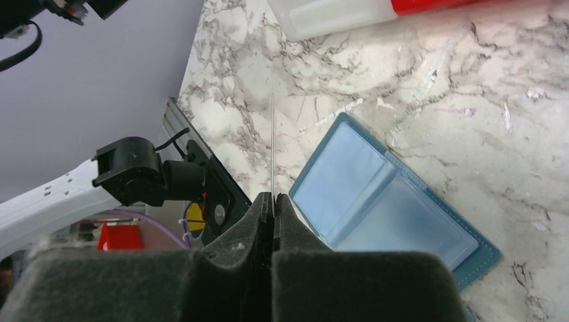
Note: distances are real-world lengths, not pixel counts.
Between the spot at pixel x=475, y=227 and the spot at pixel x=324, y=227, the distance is 0.12 m.
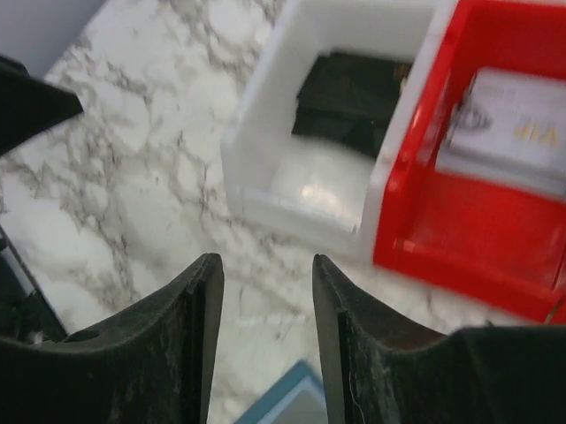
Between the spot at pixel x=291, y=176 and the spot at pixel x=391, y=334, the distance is 0.27 m.
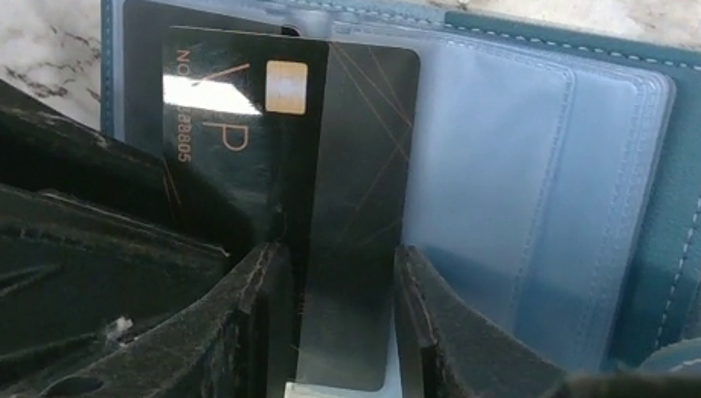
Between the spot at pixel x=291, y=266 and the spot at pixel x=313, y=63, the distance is 0.04 m.
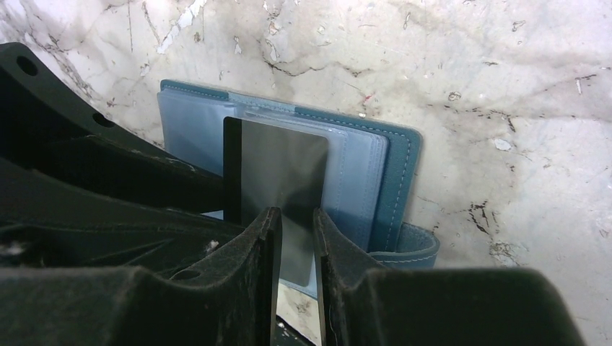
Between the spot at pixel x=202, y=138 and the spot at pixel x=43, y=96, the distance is 0.07 m.
